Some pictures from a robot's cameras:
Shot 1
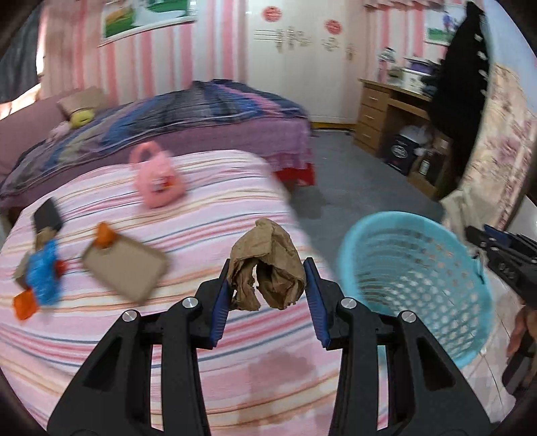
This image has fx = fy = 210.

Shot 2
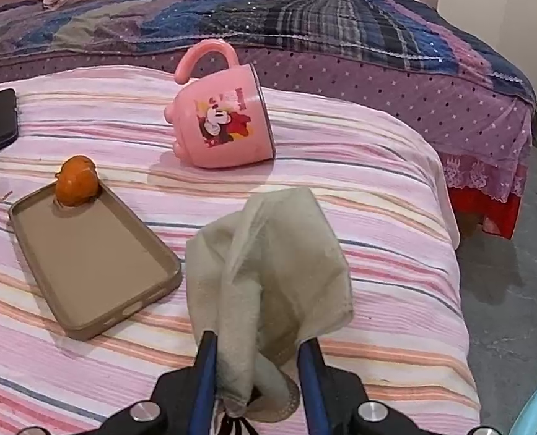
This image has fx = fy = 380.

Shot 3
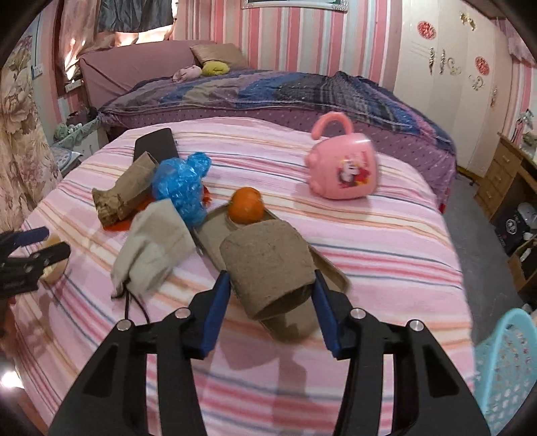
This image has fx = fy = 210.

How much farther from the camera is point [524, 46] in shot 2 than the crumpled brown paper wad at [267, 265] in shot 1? 61.9 inches
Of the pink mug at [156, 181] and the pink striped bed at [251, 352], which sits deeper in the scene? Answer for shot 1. the pink mug
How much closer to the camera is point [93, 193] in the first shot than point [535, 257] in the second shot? 27.3 inches
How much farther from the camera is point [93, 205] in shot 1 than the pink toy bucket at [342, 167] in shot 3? 3.4 inches
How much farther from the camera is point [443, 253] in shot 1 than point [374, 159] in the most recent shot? 2.4 inches
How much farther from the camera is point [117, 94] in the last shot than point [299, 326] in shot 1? 36.0 inches
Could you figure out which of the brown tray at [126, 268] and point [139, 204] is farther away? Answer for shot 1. point [139, 204]
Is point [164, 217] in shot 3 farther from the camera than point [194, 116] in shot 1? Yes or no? no
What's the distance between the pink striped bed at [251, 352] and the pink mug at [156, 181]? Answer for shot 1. 9.7 inches
